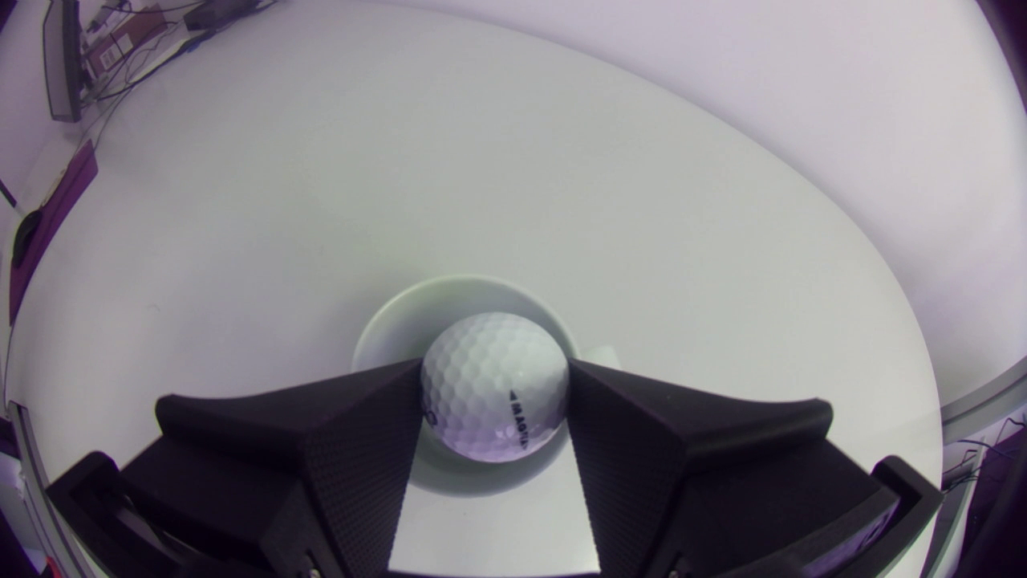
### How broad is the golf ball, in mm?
approximately 50 mm

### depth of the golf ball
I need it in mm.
approximately 112 mm

